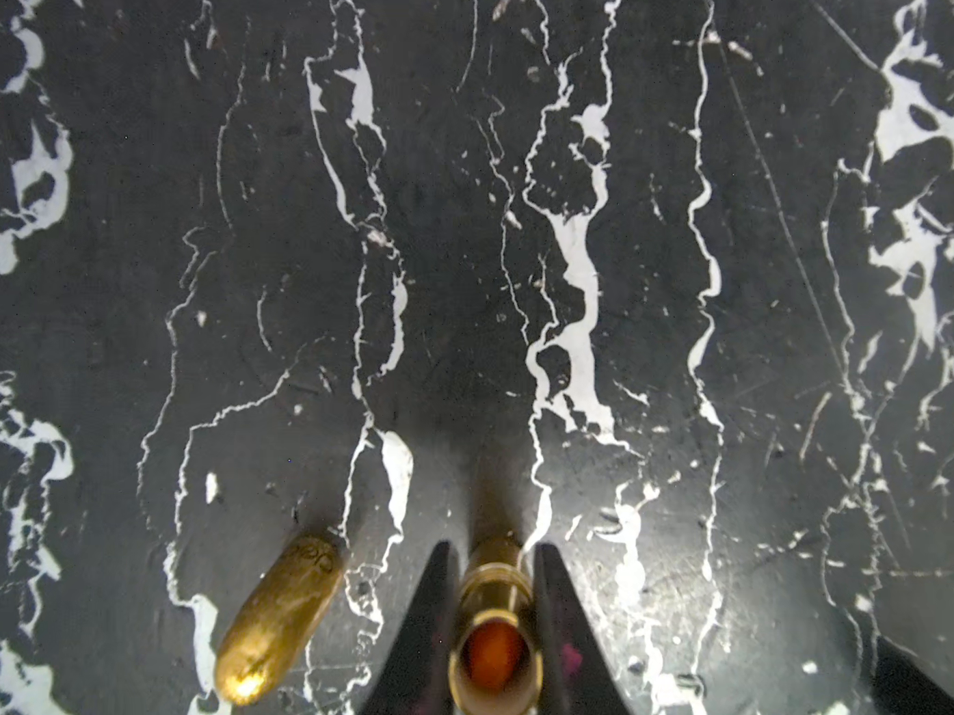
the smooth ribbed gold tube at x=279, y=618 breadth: 0.018 metres
